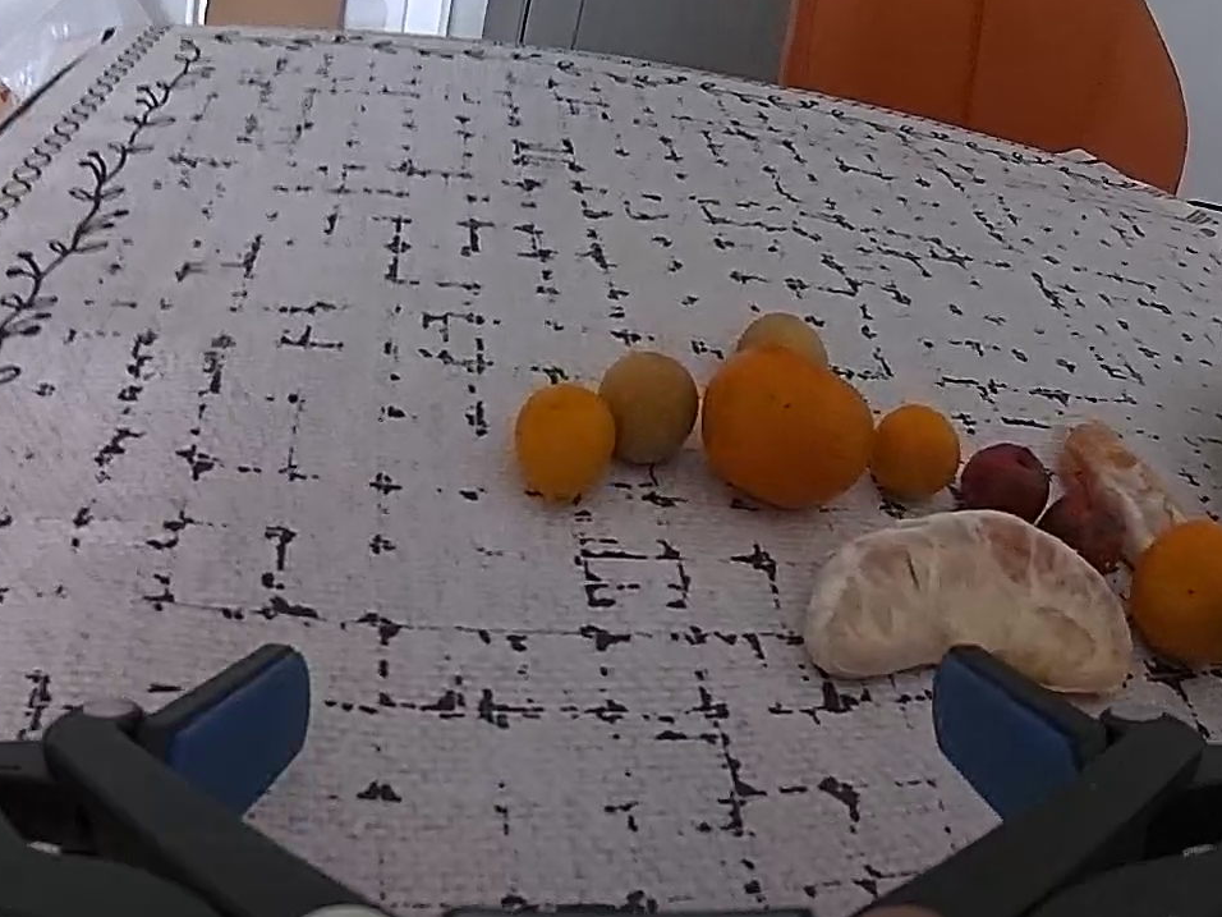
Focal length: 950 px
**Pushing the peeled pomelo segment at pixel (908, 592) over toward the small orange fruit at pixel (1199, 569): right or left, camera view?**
Right

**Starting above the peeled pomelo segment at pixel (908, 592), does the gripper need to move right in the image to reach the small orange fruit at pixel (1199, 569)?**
Yes

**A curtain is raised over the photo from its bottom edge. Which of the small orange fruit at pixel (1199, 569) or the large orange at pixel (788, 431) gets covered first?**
The small orange fruit

